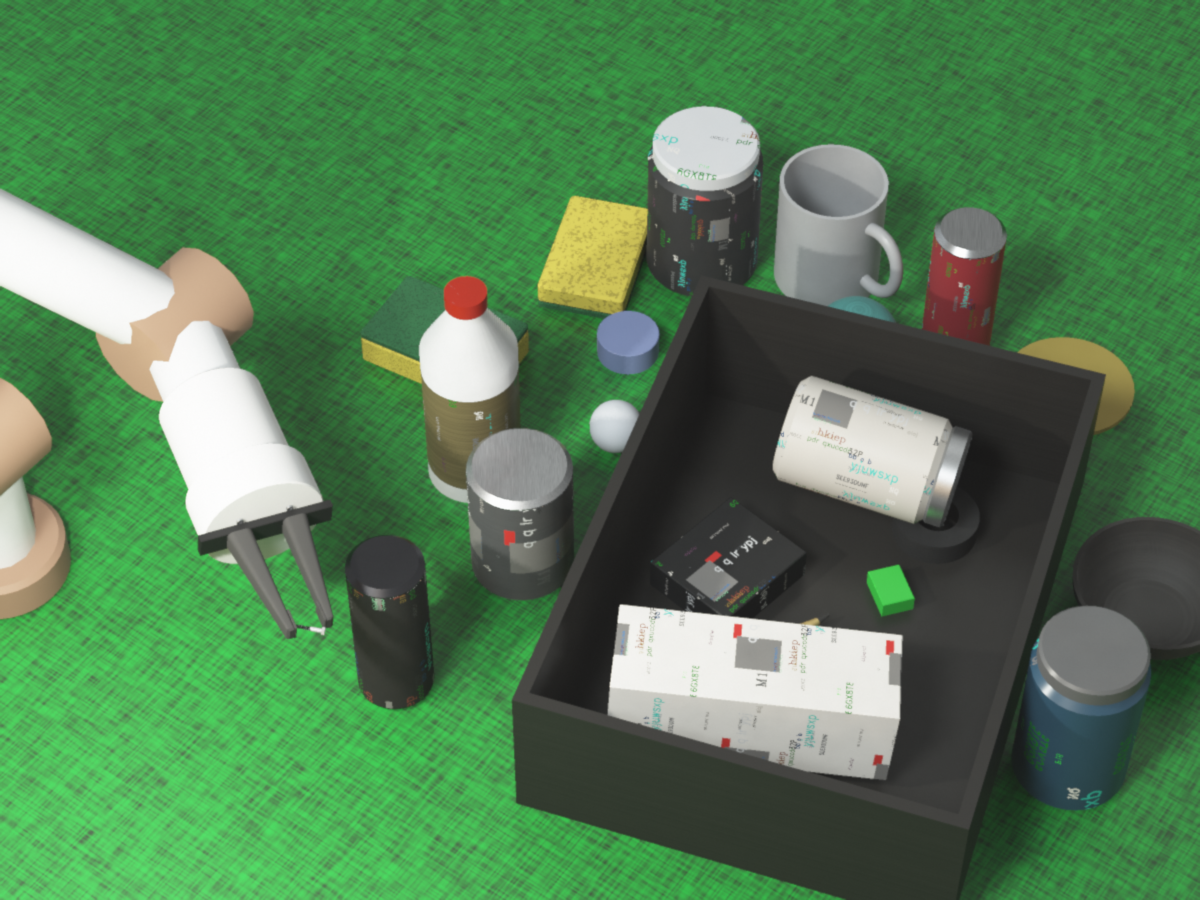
Query: Find the depth of the jar @ [871, 452].
Result: 1.90 m
Query: What's the camera depth reading for pixel [267, 513]?
Result: 1.76 m
Query: the depth at the bottle @ [466, 382]?
Result: 1.90 m
Query: What depth does the camera see the can @ [390, 621] at?
Result: 1.79 m
Query: What is the depth value of pixel [632, 249]?
Result: 2.13 m
Query: In this picture, how far from the camera is pixel [27, 194]?
Result: 2.21 m
